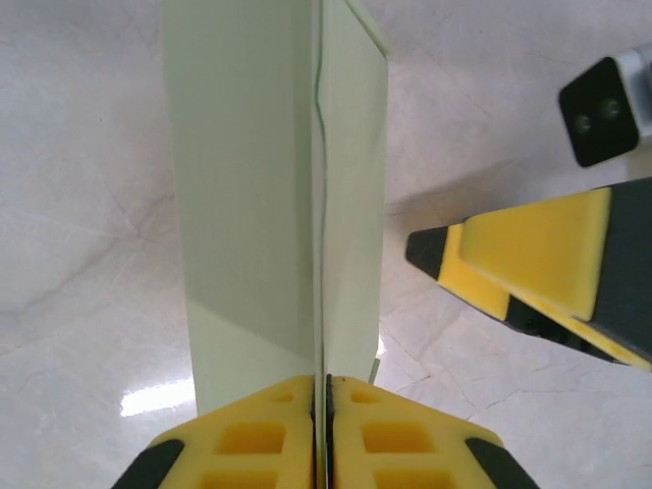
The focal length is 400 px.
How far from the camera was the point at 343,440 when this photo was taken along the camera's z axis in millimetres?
62

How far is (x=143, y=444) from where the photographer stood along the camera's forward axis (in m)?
0.202

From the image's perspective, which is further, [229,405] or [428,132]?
[428,132]

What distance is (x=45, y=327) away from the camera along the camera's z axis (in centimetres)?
17.4

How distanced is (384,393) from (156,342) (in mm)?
147

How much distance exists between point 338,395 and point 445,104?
181mm

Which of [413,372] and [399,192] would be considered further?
[413,372]

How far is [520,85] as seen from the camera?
22.4cm

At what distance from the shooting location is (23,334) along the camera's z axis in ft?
0.563

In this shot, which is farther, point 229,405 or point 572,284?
point 572,284

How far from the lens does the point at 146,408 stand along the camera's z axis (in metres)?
0.198

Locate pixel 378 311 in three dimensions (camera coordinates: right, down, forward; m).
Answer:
(0.033, 0.037, 0.225)

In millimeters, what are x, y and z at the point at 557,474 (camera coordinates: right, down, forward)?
(198, 190, 330)

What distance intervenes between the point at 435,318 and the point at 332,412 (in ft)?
0.615

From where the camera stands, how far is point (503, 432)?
11.56 inches

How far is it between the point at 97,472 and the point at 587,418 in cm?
35.5

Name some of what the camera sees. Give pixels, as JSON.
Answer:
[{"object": "paper box", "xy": [256, 183]}]

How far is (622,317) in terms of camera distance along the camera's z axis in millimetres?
100
